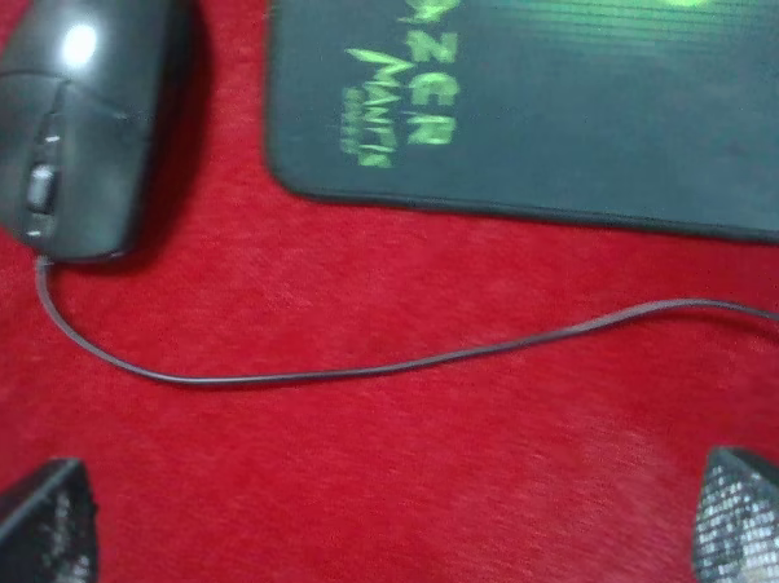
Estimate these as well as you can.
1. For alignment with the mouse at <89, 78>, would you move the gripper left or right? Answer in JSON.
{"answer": "left"}
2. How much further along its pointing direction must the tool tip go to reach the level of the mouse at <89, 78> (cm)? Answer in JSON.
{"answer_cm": 16.4}
